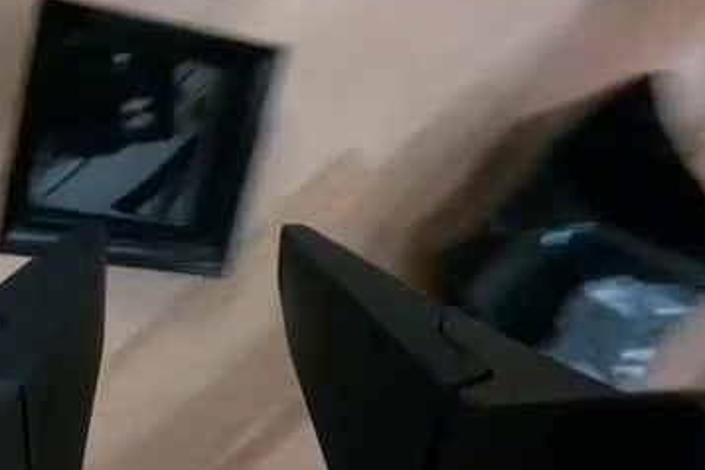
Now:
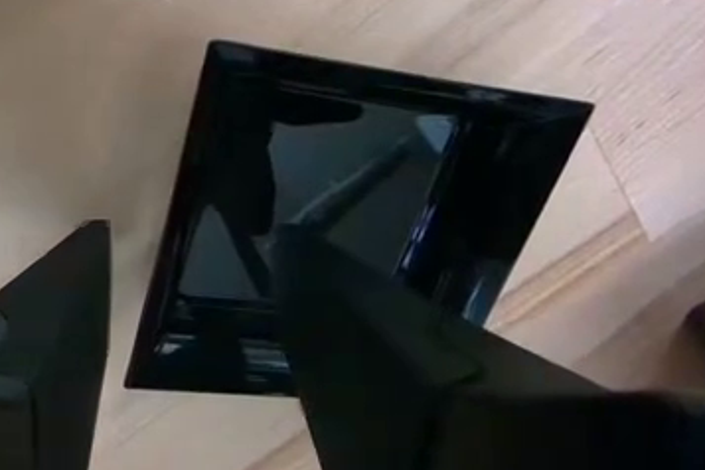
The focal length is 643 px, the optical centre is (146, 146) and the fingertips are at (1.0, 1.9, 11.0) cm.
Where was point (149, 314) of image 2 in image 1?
[6, 210]
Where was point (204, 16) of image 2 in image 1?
out of view
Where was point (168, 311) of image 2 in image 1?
[20, 210]
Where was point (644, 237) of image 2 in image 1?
[367, 169]
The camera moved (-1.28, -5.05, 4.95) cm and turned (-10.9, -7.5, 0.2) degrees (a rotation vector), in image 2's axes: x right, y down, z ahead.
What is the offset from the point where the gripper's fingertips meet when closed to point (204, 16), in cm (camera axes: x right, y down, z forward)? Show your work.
Same point in image 1: out of view, so can't triangulate
Depth ≈ 10.5 cm
Right of the camera = (x - centre x) · depth / focal length = (204 - 146) · 10.5 / 643 = 0.9 cm
Down from the camera = (y - centre y) · depth / focal length = (16 - 146) · 10.5 / 643 = -2.1 cm
From the fingertips = (right, down, depth) - fingertips = (0.9, -2.1, 10.5) - (1.0, 1.9, 11.0) = (-0.1, -4.0, -0.5) cm
Between the fingers? no
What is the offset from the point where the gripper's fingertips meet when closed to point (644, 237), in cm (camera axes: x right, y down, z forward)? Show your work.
Same point in image 1: (367, 169)
Lens distortion: small
Corrected for the turn = (367, 169) rotated by (10.9, 7.5, -0.2) degrees = (470, 42)
Parallax in y = 42 - 237 = -195 px
Pixels from centre = 42 - 146 = -104 px
Depth = (focal length · move down - pixels from centre · move ahead) / parallax = (643 · (-5.05) - (-104) · 4.95) / (-195) = (-3247.15 - (-514.8)) / (-195) = -2732.35 / (-195) = 14.0 cm
Right of the camera ≈ 11.0 cm
Down from the camera ≈ 2.0 cm
From the fingertips = (right, down, depth) - fingertips = (11.0, 2.0, 14.0) - (1.0, 1.9, 11.0) = (10.0, 0.1, 3.0) cm
Between the fingers? no
